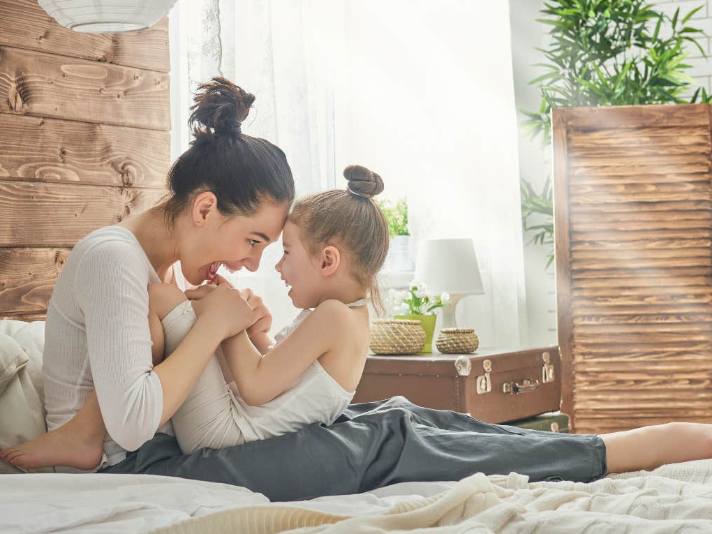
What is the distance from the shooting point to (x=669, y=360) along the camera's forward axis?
11.5ft

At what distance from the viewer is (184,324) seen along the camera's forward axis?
1.67m

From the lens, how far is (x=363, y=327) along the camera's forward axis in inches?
74.6

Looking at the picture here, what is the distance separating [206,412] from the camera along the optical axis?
5.45 ft

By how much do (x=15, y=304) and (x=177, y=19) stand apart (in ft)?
3.50

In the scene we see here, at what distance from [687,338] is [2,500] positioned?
2843 millimetres

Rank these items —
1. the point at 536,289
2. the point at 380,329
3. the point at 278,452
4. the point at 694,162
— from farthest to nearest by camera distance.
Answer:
the point at 536,289, the point at 694,162, the point at 380,329, the point at 278,452

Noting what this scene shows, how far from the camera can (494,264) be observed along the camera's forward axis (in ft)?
13.2

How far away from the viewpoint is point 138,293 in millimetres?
1560

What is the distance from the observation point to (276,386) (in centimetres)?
173

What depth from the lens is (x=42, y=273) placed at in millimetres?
2231

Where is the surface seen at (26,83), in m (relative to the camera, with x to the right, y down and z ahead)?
(-0.82, -0.46, 2.21)

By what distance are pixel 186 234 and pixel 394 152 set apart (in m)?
2.07

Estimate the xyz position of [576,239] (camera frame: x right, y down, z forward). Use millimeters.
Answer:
(868, -110, 3563)

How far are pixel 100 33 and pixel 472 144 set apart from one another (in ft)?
7.31

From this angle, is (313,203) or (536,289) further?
(536,289)

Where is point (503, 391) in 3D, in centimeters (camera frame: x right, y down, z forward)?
(48, 40, 290)

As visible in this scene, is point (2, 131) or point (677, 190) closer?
point (2, 131)

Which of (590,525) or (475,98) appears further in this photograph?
(475,98)

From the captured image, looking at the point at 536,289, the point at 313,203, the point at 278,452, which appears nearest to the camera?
the point at 278,452

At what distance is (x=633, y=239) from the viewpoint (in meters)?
3.53

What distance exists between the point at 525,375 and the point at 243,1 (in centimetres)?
155

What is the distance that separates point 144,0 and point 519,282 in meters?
2.61
